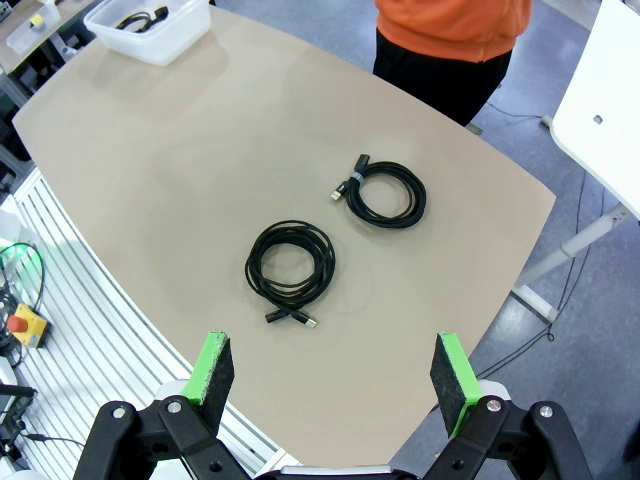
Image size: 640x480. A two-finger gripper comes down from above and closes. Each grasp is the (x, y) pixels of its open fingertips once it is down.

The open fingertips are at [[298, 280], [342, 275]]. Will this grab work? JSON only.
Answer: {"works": true}

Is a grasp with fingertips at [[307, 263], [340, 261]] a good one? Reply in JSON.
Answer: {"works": true}

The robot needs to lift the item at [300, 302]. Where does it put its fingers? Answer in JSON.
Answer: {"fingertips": [[303, 277], [336, 288]]}

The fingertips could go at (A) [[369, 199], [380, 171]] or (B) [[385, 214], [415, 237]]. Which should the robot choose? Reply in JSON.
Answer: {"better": "B", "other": "too_narrow"}

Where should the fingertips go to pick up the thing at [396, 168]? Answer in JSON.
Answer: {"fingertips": [[357, 229], [370, 199]]}

